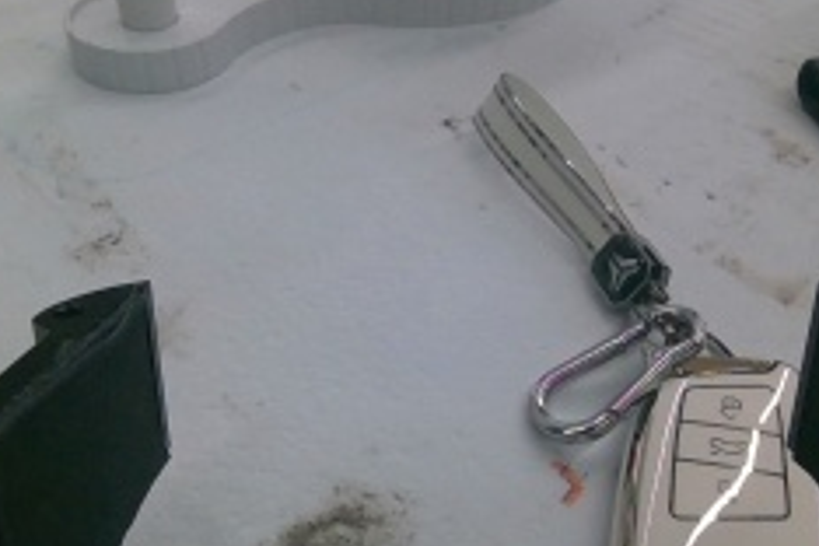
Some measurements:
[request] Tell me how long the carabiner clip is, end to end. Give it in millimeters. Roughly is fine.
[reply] My estimate is 47 mm.
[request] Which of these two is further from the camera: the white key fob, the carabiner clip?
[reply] The carabiner clip lies farther out.
